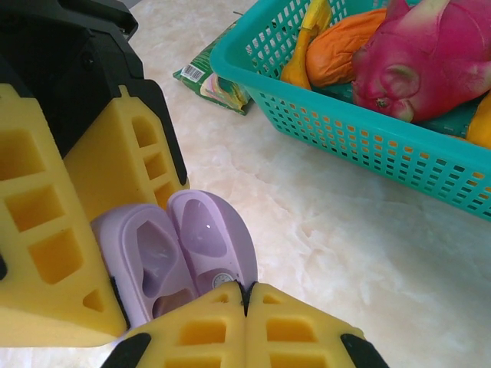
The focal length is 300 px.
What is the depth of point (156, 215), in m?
0.08
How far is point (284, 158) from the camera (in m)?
0.32
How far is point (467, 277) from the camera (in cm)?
22.1
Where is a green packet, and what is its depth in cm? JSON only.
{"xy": [196, 76], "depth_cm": 39.3}
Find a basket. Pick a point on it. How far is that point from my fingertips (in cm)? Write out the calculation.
Where the fingertips would meet: at (247, 301), depth ≈ 9.3 cm
Basket: at (443, 166), depth ≈ 19.7 cm
Forward = object depth − fingertip depth = 19.7 − 9.3 = 10.4 cm
Right of the fingertips ≈ 13.0 cm
Down from the fingertips ≈ -4.9 cm
Distance = √(forward² + right² + down²) = √(10.4² + 13.0² + (-4.9)²) = 17.4 cm
